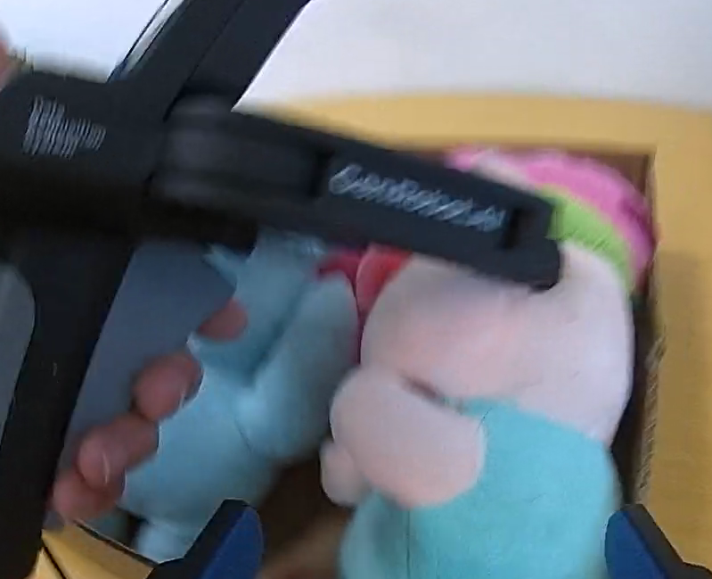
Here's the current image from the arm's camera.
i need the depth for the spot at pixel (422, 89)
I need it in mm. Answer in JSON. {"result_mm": 888}
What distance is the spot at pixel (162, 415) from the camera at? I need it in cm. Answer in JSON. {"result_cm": 13.7}
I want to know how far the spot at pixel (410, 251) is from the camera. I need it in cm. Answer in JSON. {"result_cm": 11.3}
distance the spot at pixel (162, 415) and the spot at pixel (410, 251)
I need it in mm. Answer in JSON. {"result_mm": 79}
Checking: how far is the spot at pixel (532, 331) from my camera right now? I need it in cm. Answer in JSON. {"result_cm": 15.4}
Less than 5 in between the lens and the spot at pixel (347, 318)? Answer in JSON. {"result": false}
